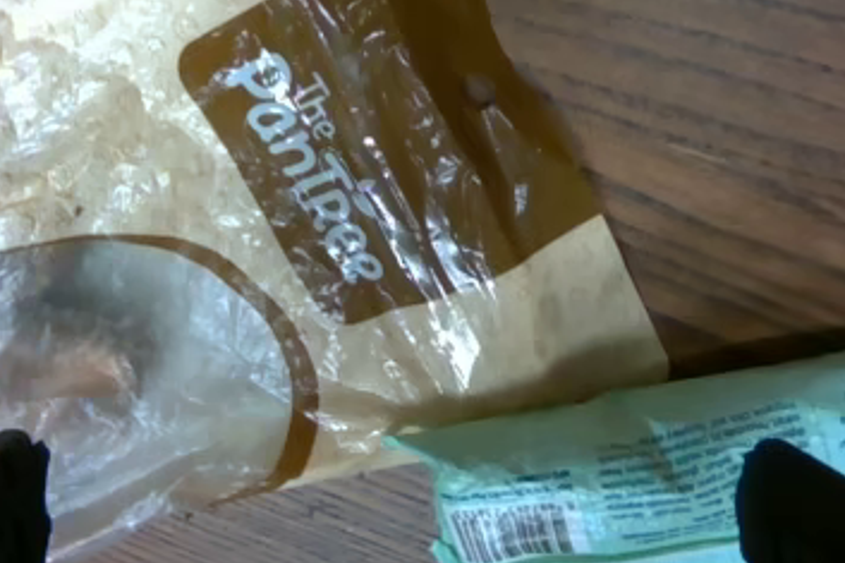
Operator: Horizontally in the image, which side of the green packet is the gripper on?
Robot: left
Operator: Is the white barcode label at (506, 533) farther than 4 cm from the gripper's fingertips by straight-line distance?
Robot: Yep
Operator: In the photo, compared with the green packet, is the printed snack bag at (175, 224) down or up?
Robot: up
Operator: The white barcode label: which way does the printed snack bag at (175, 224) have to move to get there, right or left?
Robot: right
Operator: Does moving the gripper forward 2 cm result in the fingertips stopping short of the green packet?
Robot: Yep
